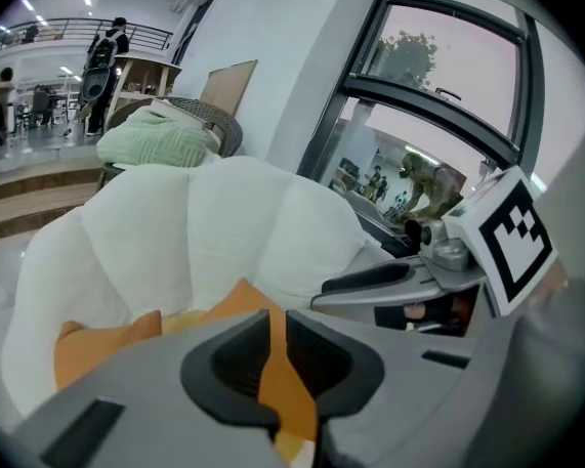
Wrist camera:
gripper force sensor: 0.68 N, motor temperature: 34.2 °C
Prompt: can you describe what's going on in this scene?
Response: a gripper is pointed at a big white puffy seat with something orange and soft on it, and a wicker chair with a pale green bundle sits behind. there's a large dark-framed window on the right, and someone with a backpack is standing in the background on the left.

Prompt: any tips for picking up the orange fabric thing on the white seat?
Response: it looks soft, so pinch a fold of it gently and lift slowly so it doesn't snag.

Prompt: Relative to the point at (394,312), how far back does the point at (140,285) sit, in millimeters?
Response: The extra depth of the point at (140,285) over the point at (394,312) is 120 mm.

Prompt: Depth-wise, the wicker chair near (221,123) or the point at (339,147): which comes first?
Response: For the wicker chair near (221,123) versus the point at (339,147), closer to the camera is the wicker chair near (221,123).

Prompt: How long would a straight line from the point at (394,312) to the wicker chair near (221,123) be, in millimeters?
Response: A straight line from the point at (394,312) to the wicker chair near (221,123) would be 850 mm long.

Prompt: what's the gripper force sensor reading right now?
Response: the gripper force sensor reads 0.68 N.

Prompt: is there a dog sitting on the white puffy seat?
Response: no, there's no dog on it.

